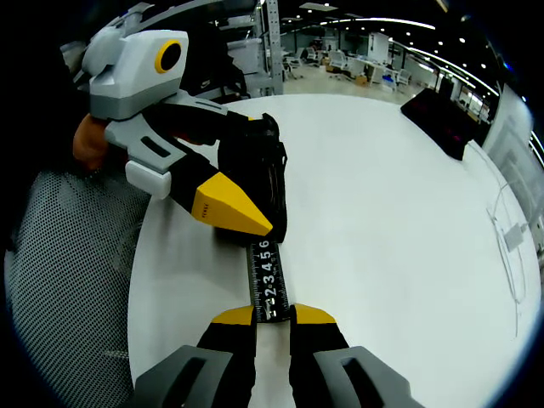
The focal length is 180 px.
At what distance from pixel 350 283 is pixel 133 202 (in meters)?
0.281

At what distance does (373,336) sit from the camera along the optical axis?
10.3cm

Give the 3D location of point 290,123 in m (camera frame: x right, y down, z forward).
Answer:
(0.029, -0.155, 0.273)

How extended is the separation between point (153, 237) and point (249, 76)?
1.302 m

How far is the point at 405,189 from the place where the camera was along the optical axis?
0.590ft

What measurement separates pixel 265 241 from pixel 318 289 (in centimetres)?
5.7

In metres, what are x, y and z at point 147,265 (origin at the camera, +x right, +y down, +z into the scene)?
(-0.131, 0.052, 0.150)

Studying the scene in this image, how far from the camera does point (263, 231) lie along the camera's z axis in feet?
0.378

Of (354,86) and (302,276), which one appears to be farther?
(354,86)

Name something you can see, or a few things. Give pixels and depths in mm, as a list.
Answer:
- case [259, 174]: 131 mm

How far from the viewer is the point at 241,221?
110 mm

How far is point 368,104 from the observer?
1.100ft

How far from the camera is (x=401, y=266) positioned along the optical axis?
0.132 m

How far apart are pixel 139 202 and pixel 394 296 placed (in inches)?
12.71

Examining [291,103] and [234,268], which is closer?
[234,268]

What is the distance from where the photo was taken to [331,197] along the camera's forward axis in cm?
18.0

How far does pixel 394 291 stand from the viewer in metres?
0.120
